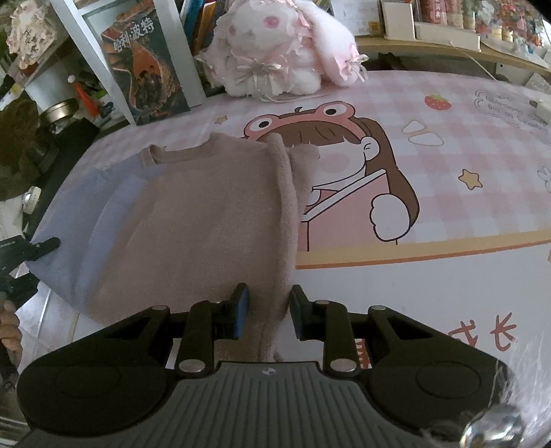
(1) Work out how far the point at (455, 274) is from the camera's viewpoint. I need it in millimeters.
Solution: 144 mm.
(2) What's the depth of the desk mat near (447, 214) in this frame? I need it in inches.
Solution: 6.7 in.
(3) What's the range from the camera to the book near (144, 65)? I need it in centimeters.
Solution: 34.6 cm.
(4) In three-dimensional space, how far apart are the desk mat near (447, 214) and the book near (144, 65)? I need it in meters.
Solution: 0.486 m.
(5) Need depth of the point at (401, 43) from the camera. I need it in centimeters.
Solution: 29.3 cm.
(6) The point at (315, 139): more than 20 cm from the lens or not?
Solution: Yes.
